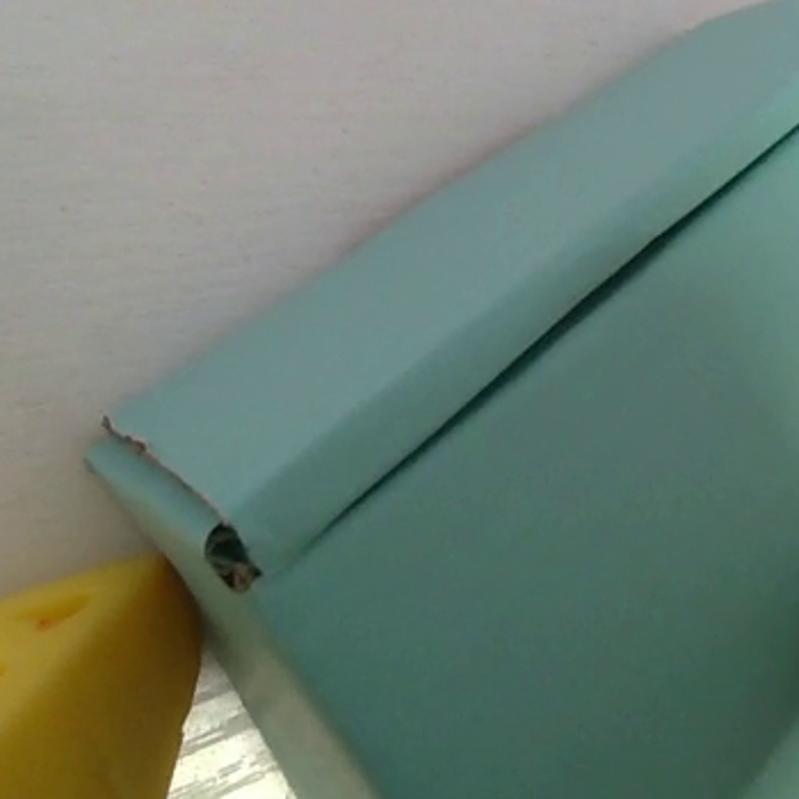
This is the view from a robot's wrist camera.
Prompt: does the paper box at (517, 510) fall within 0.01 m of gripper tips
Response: nope

